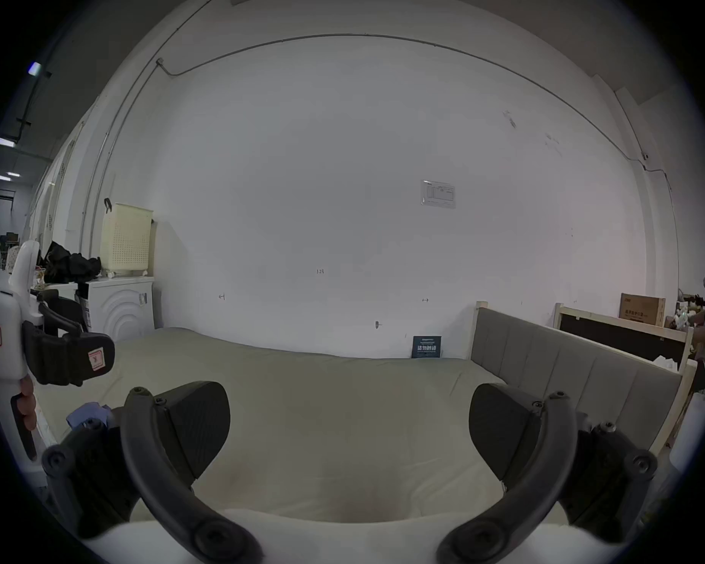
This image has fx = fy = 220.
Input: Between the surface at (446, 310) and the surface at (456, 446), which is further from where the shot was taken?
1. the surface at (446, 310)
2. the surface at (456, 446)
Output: 1.
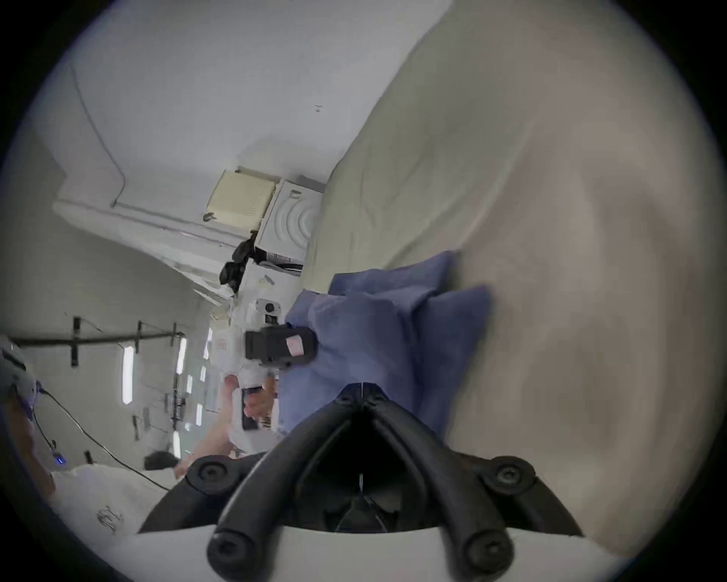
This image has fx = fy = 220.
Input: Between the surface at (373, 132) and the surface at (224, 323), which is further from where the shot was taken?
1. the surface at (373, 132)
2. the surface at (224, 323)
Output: 2.
